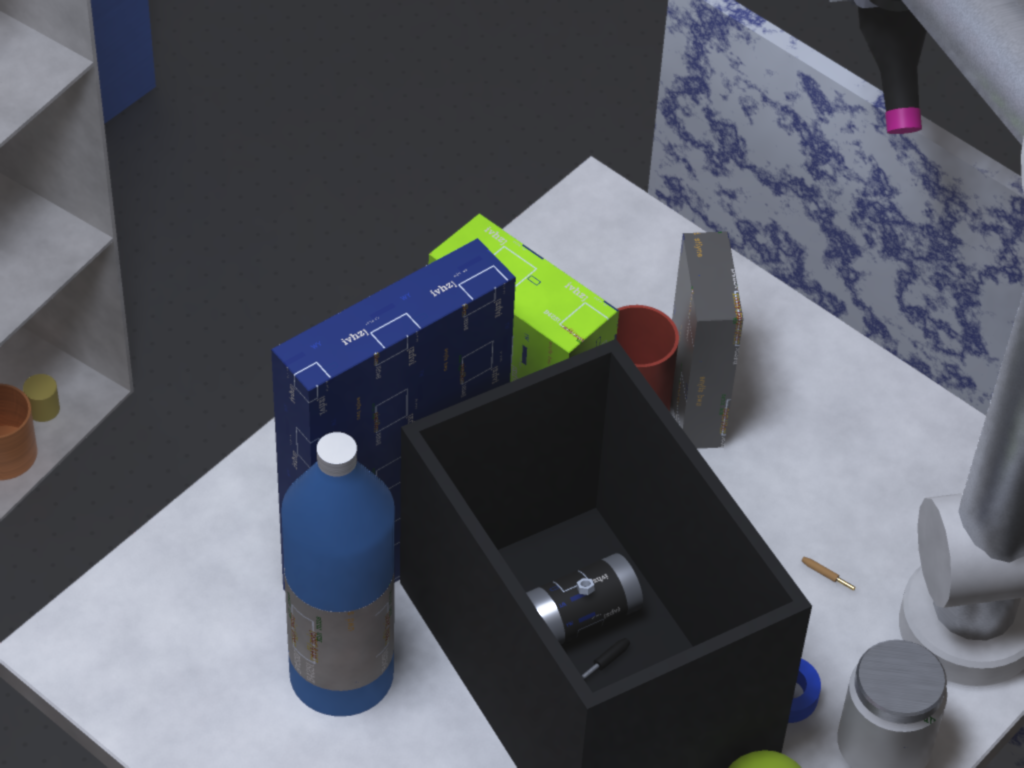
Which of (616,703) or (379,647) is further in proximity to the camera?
(379,647)

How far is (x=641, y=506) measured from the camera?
2.401 metres

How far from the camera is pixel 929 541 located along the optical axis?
7.695 ft

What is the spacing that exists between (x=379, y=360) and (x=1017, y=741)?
118.3 centimetres

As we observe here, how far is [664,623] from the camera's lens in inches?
95.59

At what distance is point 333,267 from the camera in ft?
12.009

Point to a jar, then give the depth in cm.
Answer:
[893,707], 226.3 cm

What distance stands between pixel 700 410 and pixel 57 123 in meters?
1.019

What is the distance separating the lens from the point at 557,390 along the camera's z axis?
7.657ft

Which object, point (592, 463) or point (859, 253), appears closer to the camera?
point (592, 463)

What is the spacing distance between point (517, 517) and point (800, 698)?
11.40 inches

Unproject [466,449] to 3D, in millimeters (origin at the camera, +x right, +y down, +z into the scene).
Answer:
(-37, 54, 2329)

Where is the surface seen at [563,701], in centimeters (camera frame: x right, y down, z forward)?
(3.9, 24.2, 216.1)

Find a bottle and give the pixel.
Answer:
(593, 607)

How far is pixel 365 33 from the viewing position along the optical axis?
3.930 meters

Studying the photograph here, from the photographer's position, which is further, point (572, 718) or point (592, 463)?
point (592, 463)

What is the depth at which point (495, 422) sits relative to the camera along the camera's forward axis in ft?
7.617

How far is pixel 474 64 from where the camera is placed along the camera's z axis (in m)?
3.900

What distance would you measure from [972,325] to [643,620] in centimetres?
50.8
